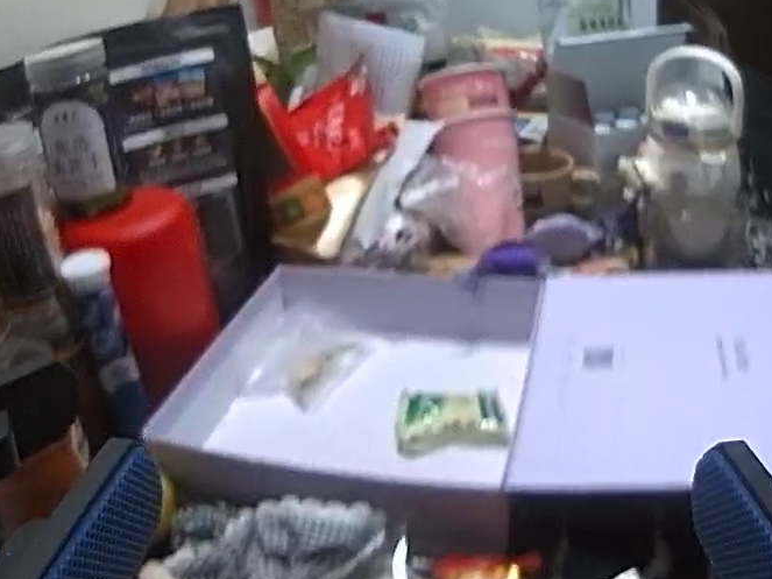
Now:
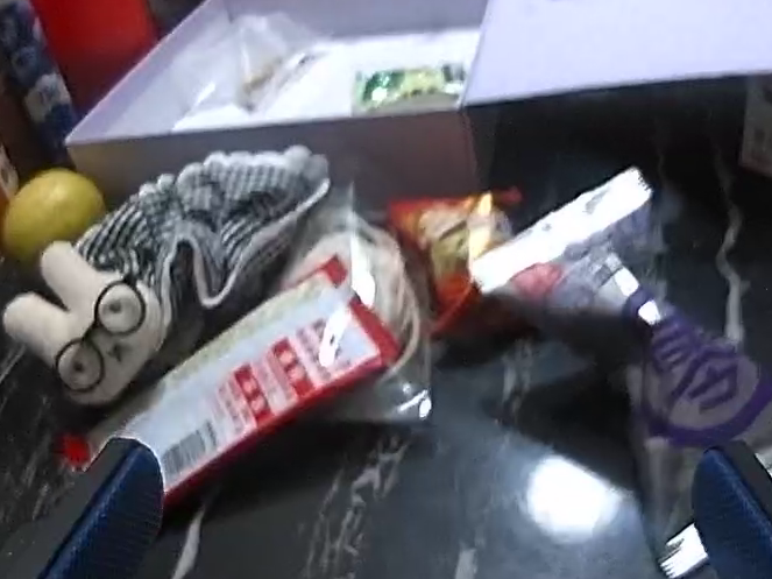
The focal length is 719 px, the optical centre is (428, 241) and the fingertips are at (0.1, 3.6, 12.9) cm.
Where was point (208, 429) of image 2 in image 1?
out of view
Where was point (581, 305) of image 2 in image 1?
out of view
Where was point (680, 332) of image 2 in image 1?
out of view
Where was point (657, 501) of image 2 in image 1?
out of view
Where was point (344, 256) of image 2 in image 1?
out of view
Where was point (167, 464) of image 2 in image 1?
out of view
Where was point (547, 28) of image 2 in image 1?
[579, 403]
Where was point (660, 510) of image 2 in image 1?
out of view
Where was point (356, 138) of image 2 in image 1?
[411, 497]
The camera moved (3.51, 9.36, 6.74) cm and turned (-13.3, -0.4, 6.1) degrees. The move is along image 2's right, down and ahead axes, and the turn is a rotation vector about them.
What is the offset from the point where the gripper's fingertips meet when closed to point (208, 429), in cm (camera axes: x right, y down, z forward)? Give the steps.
Match in image 1: out of view, so can't triangulate
Depth: about 23.6 cm
Right of the camera: about -7.7 cm
Down from the camera: about 6.6 cm
Offset = (right, down, depth) - fingertips = (-7.7, 6.6, 23.6) - (0.1, 3.6, 12.9) = (-7.8, 3.0, 10.7) cm
Would the fingertips close on that exact spot? no
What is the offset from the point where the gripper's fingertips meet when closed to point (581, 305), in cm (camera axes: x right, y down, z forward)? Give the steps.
Match in image 1: out of view, so can't triangulate
Depth: about 21.3 cm
Right of the camera = (x - centre x) * depth / focal length = (581 - 428) * 21.3 / 719 = 4.5 cm
Down from the camera = (y - centre y) * depth / focal length = (305 - 241) * 21.3 / 719 = 1.9 cm
Offset = (right, down, depth) - fingertips = (4.5, 1.9, 21.3) - (0.1, 3.6, 12.9) = (4.4, -1.7, 8.4) cm
Would the fingertips close on that exact spot? no
